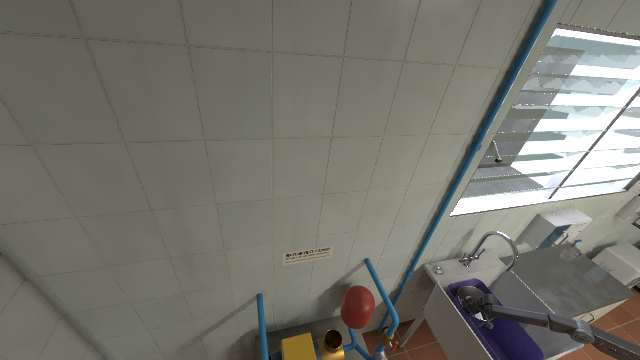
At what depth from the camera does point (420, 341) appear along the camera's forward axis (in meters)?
1.987

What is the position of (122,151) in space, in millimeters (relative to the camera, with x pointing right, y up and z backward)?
(-551, 80, -687)

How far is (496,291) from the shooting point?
167.6 centimetres

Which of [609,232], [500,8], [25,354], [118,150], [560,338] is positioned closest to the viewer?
[118,150]

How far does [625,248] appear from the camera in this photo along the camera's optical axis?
88.05 inches

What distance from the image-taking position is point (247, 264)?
1.111 meters

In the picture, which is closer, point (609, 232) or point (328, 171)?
point (328, 171)

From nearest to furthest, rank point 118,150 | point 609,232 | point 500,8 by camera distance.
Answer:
1. point 118,150
2. point 500,8
3. point 609,232

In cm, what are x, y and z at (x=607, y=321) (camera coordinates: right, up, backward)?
(269.1, -132.5, -230.6)

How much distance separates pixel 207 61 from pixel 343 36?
0.362 meters

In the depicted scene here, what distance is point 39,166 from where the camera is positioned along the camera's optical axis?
2.140 feet

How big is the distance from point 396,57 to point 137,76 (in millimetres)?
700

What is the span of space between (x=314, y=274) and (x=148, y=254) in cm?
75.6

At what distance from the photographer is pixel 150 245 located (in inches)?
35.51

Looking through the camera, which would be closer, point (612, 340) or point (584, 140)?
point (612, 340)

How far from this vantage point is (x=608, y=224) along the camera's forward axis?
2079 mm

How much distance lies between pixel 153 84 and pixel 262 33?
0.301 m

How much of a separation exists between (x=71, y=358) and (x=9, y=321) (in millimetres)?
381

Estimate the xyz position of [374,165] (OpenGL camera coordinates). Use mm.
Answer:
(216, 57, -975)

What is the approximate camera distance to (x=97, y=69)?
1.868ft

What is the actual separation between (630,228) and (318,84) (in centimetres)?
338.3

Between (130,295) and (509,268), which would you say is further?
(509,268)

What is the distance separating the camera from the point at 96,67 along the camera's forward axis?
56.7cm
